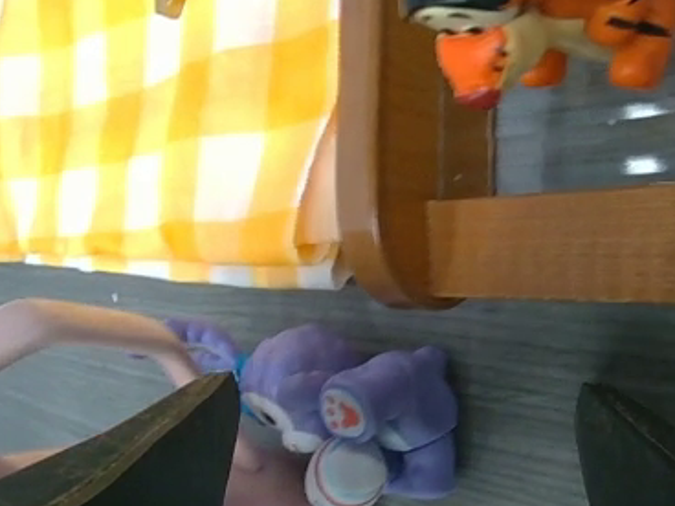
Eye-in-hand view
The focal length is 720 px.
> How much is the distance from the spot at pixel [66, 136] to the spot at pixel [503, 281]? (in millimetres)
226 millimeters
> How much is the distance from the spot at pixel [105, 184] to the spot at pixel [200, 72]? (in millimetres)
68 millimeters
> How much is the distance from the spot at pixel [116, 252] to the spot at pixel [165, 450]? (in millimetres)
168 millimeters
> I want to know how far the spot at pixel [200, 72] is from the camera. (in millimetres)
235 millimeters
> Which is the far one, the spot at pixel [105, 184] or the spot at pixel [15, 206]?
the spot at pixel [15, 206]
